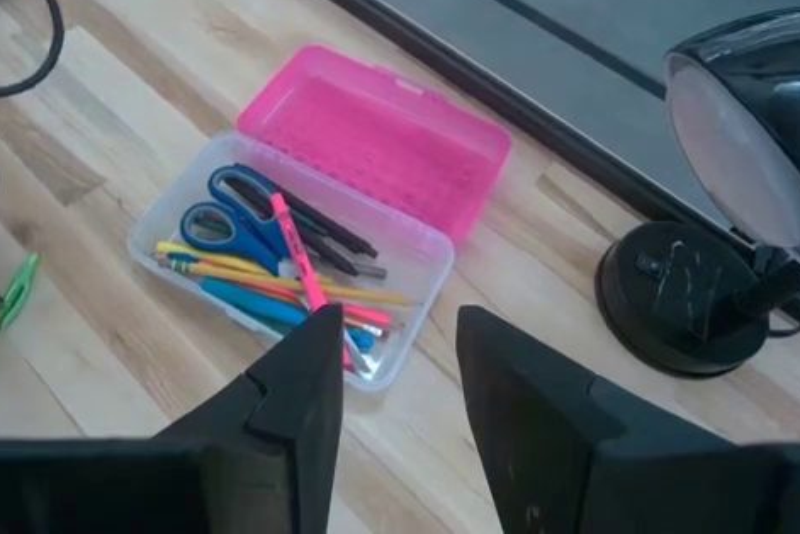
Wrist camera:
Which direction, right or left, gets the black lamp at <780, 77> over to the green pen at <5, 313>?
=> left
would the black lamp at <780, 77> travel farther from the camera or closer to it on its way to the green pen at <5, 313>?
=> farther
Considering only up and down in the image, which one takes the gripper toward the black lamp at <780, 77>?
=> up
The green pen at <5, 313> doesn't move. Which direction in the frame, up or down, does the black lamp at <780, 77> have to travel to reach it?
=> down
